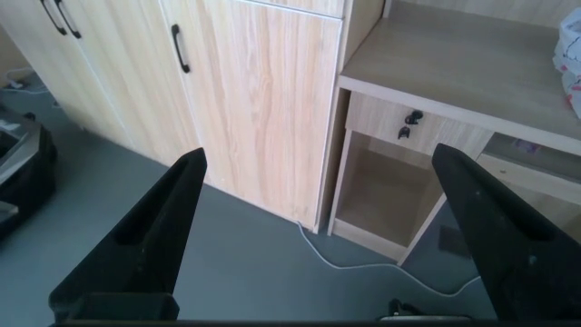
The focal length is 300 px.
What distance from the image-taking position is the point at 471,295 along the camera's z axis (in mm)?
994

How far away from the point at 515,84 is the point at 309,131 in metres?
0.447

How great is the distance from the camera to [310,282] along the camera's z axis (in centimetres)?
102.9

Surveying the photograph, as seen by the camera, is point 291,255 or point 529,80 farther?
point 291,255

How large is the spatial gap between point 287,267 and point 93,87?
3.183 ft

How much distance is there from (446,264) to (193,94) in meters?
1.017

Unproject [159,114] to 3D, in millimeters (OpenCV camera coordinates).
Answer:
(-444, -186, 1010)

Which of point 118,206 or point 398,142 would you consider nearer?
point 398,142

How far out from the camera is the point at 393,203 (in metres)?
1.083

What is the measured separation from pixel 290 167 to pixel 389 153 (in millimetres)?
509

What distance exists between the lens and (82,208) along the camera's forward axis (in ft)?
3.955

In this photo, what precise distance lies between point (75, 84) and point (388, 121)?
115.8 centimetres

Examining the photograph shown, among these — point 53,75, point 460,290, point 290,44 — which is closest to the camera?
point 290,44

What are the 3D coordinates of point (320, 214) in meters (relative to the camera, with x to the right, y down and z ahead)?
(0.101, 0.152, 1.009)

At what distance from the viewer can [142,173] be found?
1.305 meters

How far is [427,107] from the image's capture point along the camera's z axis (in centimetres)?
58.0

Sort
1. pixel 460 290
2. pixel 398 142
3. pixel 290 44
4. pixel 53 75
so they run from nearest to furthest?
pixel 290 44
pixel 398 142
pixel 460 290
pixel 53 75

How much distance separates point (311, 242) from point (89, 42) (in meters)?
0.986

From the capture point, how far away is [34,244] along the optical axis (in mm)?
1113

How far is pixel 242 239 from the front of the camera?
3.699 ft

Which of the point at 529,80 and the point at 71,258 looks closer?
the point at 529,80

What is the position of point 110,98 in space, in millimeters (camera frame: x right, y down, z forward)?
(-659, -262, 1087)

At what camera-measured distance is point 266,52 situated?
652mm
